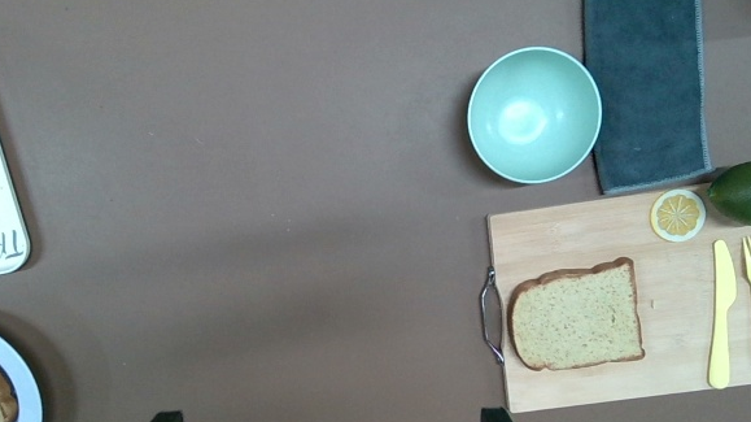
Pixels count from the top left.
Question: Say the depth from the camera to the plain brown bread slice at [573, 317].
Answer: The camera is 21.7in from the plain brown bread slice at [573, 317].

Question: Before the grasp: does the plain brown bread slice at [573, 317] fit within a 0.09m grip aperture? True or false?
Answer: False

